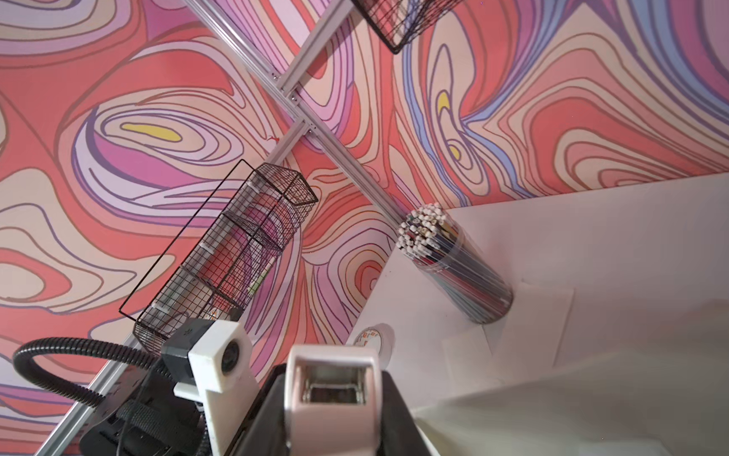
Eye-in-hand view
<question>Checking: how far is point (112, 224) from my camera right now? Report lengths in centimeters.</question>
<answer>Close to 48.0 centimeters.</answer>
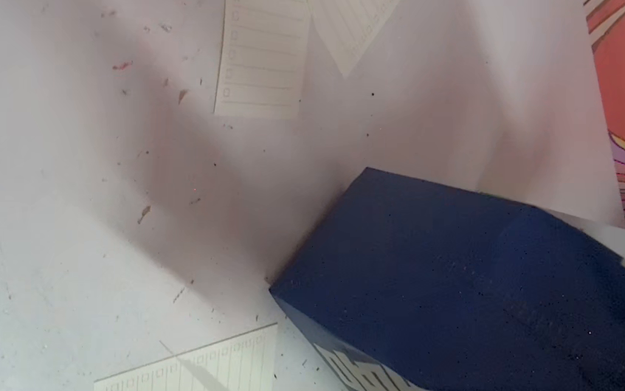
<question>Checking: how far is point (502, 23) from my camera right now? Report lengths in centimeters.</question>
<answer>Close to 50.7 centimeters.</answer>
